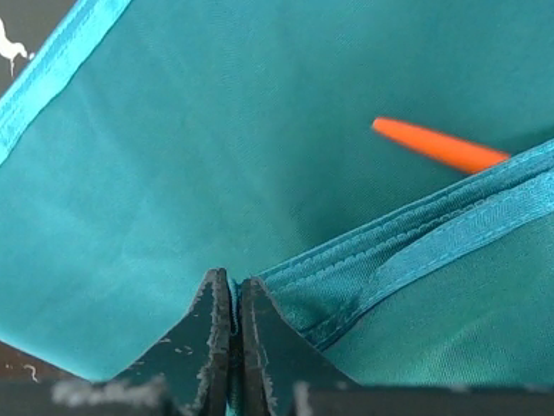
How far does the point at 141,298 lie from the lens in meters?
0.20

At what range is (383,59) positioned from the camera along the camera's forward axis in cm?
15.0

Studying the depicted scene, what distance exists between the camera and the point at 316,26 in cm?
15.7

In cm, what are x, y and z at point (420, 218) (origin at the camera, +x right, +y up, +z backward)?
(3.7, -0.3, -14.8)

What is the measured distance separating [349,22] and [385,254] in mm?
64

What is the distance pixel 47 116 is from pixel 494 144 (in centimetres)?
15.4

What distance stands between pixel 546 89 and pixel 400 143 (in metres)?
0.04

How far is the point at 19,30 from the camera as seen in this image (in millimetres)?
204

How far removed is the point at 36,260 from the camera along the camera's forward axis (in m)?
0.22

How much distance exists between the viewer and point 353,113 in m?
0.16

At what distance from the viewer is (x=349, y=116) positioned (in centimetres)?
15.7

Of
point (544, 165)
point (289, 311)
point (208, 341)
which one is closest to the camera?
point (208, 341)

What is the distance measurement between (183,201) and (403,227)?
7.5 centimetres

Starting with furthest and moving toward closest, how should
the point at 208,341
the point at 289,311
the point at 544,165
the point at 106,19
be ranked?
the point at 106,19 > the point at 289,311 > the point at 544,165 > the point at 208,341

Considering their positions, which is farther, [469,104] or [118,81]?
[118,81]

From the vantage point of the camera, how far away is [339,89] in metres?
0.16

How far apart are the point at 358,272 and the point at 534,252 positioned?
4.4 centimetres

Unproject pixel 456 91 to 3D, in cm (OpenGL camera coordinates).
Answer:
(4.5, 2.9, -14.3)

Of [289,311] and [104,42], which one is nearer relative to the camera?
[289,311]

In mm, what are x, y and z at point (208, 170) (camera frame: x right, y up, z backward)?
(-22, 12, -180)

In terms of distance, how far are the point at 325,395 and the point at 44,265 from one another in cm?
20.1

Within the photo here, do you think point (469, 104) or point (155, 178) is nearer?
point (469, 104)

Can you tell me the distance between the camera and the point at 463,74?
14.2 centimetres
